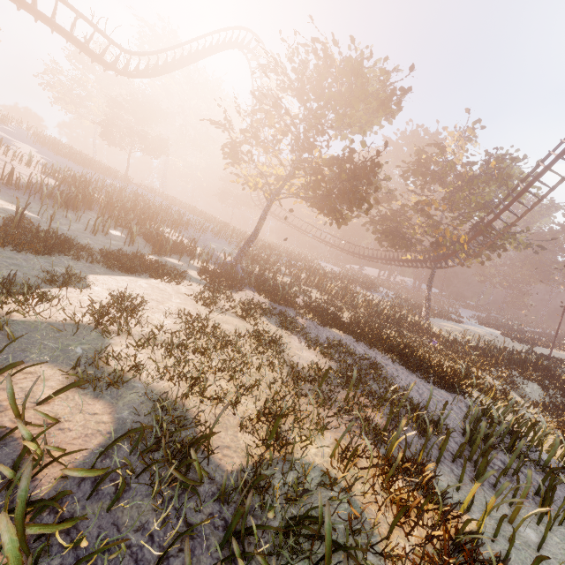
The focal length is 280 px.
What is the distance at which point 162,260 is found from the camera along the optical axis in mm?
14039

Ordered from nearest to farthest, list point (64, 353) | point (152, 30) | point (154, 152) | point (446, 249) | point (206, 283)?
point (64, 353) < point (206, 283) < point (446, 249) < point (154, 152) < point (152, 30)

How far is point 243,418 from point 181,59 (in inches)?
1123

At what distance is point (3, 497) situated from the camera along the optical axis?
2.87 metres

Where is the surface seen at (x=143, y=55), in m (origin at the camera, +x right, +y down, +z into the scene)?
(-10.04, -16.41, 20.39)

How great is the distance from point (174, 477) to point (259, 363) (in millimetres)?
3831

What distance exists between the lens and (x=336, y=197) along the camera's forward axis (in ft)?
55.0

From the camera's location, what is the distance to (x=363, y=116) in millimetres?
18109

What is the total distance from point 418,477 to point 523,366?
21726 millimetres

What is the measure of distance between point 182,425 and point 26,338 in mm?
3501

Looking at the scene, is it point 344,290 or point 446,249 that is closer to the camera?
point 344,290

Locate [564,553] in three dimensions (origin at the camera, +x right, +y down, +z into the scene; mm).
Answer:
(4883, 4700, 4891)

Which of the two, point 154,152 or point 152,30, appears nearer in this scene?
point 154,152

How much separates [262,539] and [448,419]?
764cm

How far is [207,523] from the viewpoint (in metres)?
3.37

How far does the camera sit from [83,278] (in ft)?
28.0

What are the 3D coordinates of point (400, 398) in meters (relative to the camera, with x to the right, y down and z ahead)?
(3.60, 3.54, 8.62)

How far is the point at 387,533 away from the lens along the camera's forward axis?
13.1 feet

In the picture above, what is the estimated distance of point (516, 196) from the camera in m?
22.4

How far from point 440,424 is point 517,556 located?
124 inches

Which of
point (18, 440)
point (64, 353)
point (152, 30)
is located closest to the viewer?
point (18, 440)

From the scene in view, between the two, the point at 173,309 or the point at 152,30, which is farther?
the point at 152,30

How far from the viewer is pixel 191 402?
523 centimetres
